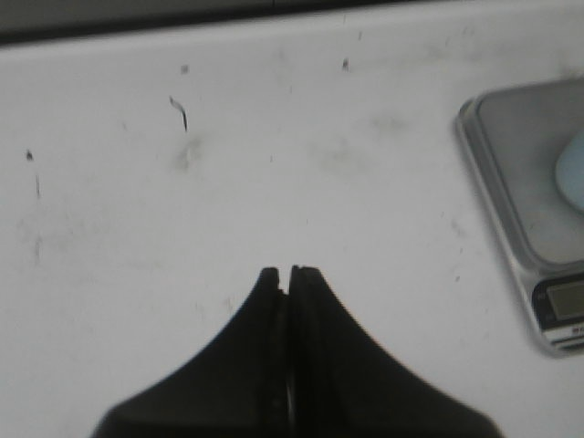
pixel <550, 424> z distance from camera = 30.0 centimeters
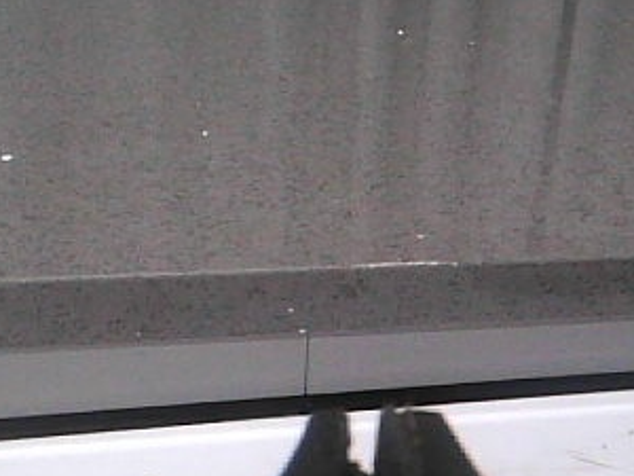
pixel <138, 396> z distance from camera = 56.8 centimeters
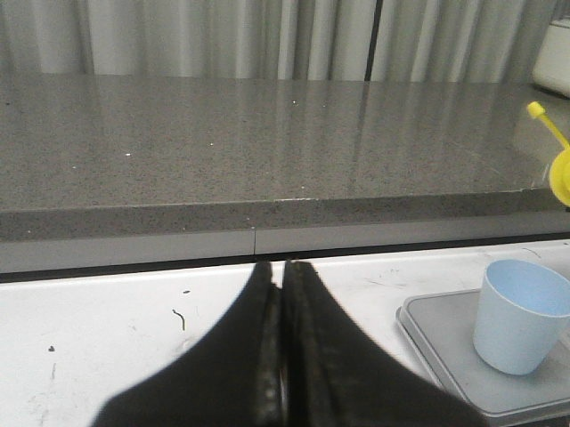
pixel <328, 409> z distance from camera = 6.3 centimeters
